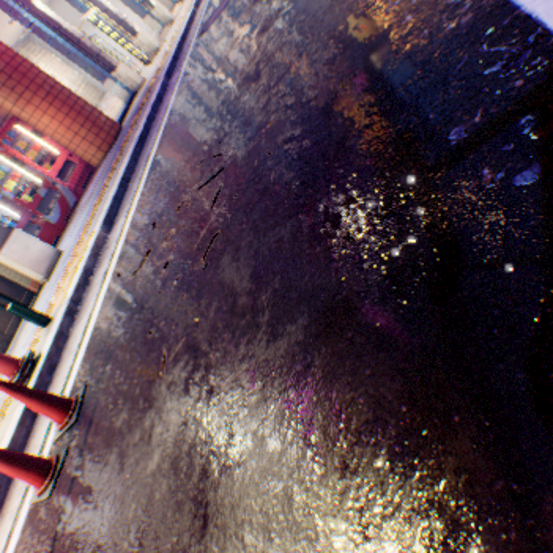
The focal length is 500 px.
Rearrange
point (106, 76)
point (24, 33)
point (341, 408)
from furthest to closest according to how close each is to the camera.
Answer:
point (24, 33), point (106, 76), point (341, 408)

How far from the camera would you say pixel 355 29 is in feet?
14.1

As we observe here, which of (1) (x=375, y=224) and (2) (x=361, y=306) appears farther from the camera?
(1) (x=375, y=224)

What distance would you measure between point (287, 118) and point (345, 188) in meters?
1.65

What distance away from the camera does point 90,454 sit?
13.3 feet

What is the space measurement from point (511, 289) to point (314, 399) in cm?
101

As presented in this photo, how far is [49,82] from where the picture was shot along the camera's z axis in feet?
35.7

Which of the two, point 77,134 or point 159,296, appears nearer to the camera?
point 159,296

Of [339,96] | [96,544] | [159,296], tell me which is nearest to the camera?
[96,544]

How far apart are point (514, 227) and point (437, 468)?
3.09ft

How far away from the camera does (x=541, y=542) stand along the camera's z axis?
4.82 ft

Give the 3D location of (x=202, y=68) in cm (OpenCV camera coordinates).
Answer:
(-142, -401, 919)

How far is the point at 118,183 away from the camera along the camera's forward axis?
8270mm

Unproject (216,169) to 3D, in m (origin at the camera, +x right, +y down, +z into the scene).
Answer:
(-0.64, -1.17, 5.29)

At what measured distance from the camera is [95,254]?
714 centimetres

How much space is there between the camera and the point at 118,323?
16.9 feet

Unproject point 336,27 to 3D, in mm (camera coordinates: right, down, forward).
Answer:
(591, -2458, 4690)

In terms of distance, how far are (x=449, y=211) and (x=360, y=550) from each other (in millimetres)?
1400

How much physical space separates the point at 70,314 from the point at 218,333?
366 centimetres

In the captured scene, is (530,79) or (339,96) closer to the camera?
(530,79)

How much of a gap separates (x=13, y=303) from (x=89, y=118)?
6.49 meters

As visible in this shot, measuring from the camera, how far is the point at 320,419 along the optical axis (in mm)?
2322

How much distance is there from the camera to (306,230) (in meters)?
3.21
